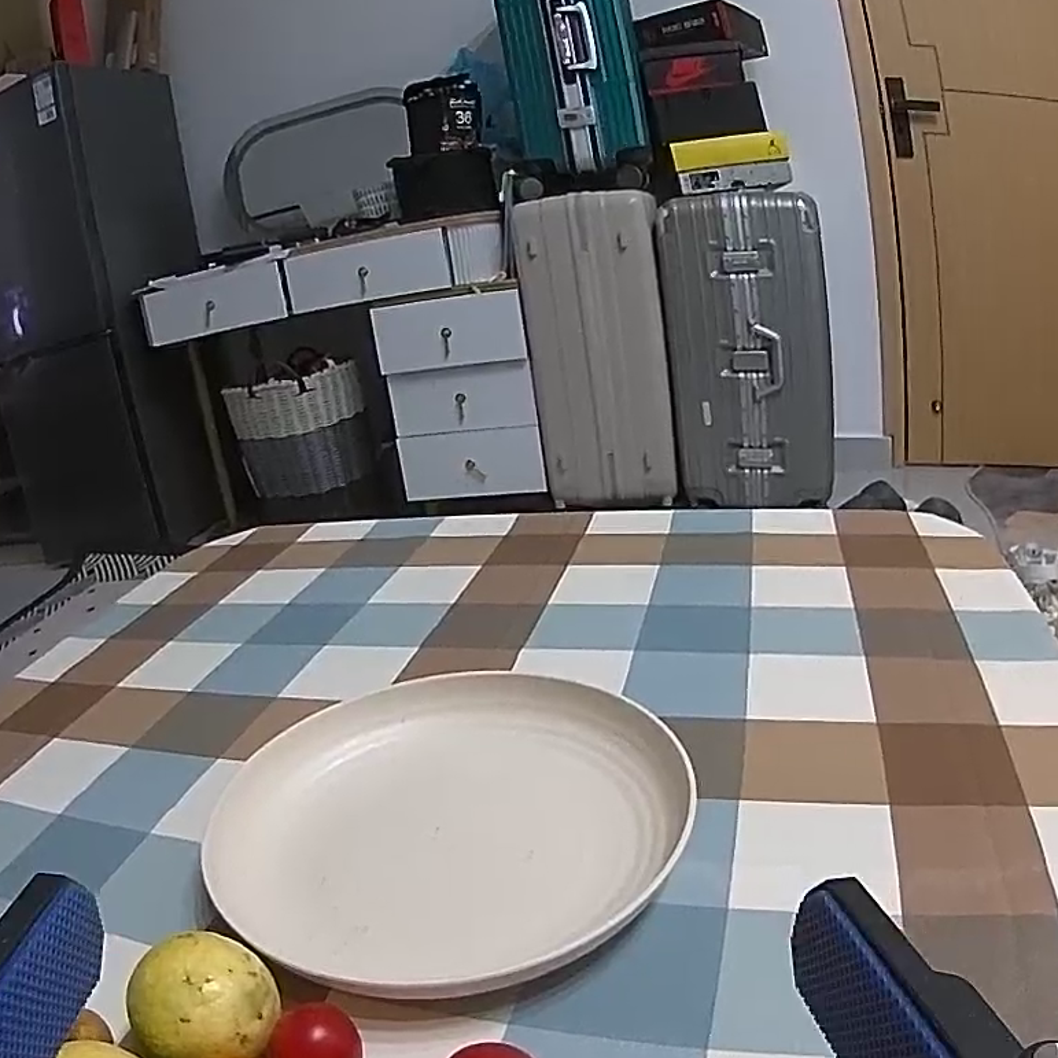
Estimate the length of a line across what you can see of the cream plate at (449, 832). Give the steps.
True size ≈ 20.1 cm
Edge pixels: (207, 884), (694, 786)
Size in pixels = √((694 - 207)² + (884 - 786)²) = 497 px
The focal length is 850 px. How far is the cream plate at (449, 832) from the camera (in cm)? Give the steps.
Depth = focal length · true size / size in pixels = 850 · 20.1 / 497 = 34.4 cm
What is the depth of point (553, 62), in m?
1.571
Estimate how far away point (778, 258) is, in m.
1.536
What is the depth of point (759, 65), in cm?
187.2
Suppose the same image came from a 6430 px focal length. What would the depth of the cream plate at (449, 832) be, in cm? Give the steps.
Depth = focal length · true size / size in pixels = 6430 · 20.1 / 497 = 260.0 cm
